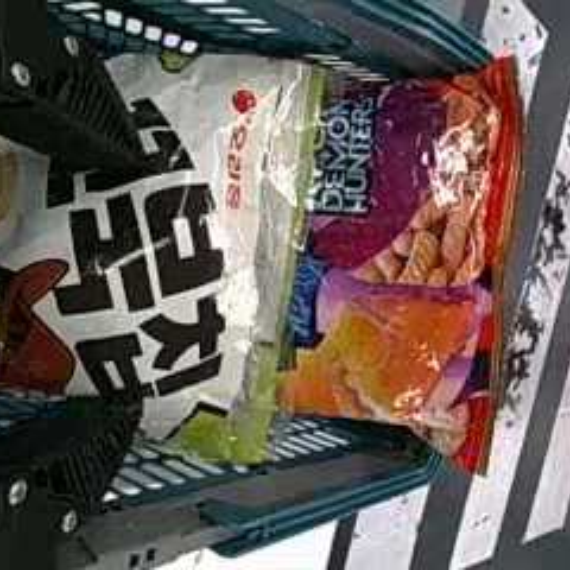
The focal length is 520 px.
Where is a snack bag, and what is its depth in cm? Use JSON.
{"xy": [397, 298], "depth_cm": 21.2}
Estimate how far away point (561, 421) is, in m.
2.788
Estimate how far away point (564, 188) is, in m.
2.306
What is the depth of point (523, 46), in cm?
188.6
